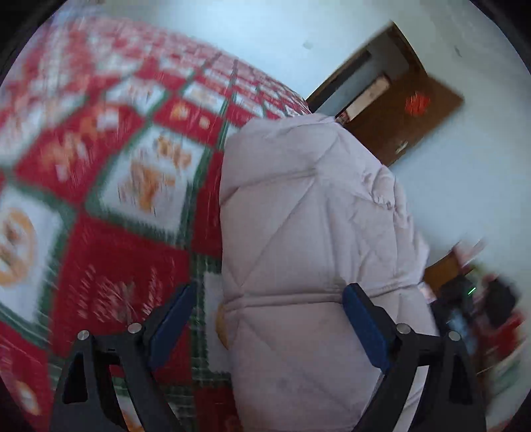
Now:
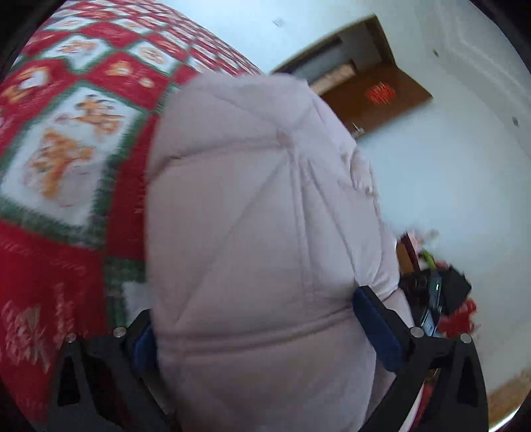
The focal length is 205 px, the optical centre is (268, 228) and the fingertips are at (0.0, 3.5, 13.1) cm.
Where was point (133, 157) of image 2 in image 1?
[205, 183]
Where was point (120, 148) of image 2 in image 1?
[195, 177]
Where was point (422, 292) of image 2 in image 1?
[458, 299]
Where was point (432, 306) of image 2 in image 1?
[467, 312]
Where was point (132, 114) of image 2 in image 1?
[200, 150]
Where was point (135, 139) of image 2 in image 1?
[204, 170]
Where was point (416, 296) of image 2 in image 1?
[453, 303]
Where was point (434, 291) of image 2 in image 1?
[468, 298]
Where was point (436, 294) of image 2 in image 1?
[470, 301]
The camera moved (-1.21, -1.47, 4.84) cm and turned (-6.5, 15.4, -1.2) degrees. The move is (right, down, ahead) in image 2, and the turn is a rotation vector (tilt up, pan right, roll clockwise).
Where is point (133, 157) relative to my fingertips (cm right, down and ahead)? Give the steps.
In image 1: (205, 183)
Lens distortion: too large to triangulate
Depth by eye ~ 12.1 cm
Right of the camera ~ -10.0 cm
Down from the camera ~ -5.3 cm
Offset = (right, down, depth) - fingertips = (-10.0, -5.3, 12.1) - (0.0, 3.5, 13.1) = (-10.0, -8.8, -1.0) cm
Between the fingers? no
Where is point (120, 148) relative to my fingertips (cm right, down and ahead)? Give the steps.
In image 1: (195, 177)
Lens distortion: too large to triangulate
Depth by eye ~ 11.2 cm
Right of the camera ~ -10.8 cm
Down from the camera ~ -5.8 cm
Offset = (right, down, depth) - fingertips = (-10.8, -5.8, 11.2) - (0.0, 3.5, 13.1) = (-10.8, -9.3, -1.9) cm
Between the fingers? no
